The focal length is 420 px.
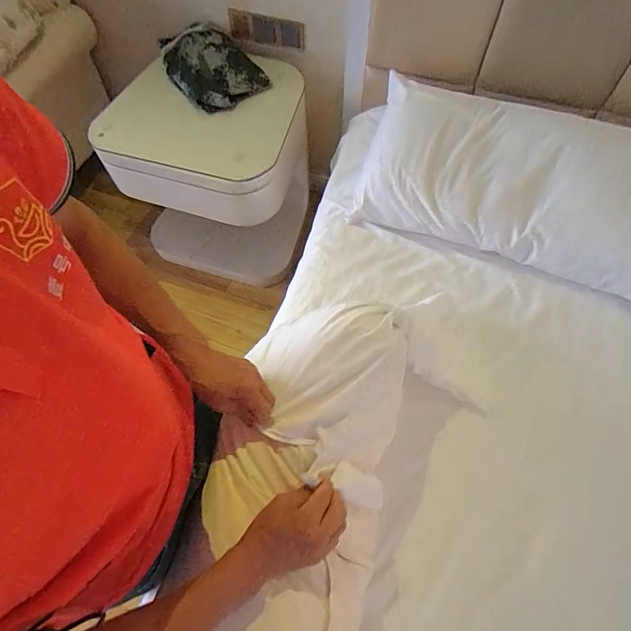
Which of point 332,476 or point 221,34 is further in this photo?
point 221,34

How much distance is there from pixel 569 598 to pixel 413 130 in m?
1.053

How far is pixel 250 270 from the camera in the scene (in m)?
1.633

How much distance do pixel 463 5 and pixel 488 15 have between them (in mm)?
71

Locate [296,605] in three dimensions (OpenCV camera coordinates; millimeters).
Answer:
(-24, 352, 515)

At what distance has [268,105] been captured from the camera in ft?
4.153

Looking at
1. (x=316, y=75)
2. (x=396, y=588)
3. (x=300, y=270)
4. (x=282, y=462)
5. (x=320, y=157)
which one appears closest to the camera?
(x=282, y=462)

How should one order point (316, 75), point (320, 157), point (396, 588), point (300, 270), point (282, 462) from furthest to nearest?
point (320, 157), point (316, 75), point (300, 270), point (396, 588), point (282, 462)

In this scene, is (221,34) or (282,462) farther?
(221,34)

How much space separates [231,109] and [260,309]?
2.256 feet

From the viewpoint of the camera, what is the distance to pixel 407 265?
3.288 ft

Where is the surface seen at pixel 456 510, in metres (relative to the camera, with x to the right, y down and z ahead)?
(0.276, 0.383, 0.843)

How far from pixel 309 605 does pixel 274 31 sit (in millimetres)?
1472

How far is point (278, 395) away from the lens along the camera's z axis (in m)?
0.606

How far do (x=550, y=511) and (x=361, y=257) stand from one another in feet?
2.118

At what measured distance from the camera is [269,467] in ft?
1.887

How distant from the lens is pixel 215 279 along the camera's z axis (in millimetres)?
1614

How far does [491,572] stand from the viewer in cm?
78.5

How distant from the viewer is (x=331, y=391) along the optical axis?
1.890 ft

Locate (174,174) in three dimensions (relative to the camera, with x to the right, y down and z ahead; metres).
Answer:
(-0.405, -0.405, 1.180)

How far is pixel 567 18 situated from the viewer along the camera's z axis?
101.3cm

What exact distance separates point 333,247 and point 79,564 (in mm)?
848

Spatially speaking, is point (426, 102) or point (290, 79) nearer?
point (426, 102)
